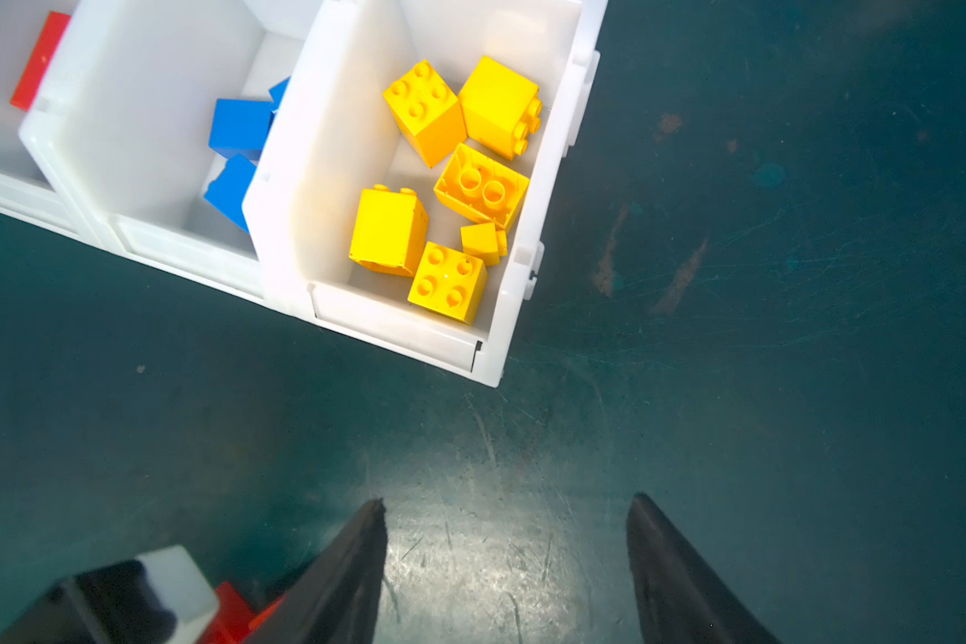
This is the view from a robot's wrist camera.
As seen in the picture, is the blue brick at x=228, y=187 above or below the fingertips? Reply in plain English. In the picture, the blue brick at x=228, y=187 is above the fingertips.
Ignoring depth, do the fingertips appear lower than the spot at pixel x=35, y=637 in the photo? No.
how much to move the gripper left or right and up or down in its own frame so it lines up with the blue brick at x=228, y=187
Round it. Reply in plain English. Move 16 centimeters left and 6 centimeters up.
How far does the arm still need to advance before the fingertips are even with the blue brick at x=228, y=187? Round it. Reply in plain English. Roughly 17 centimeters.
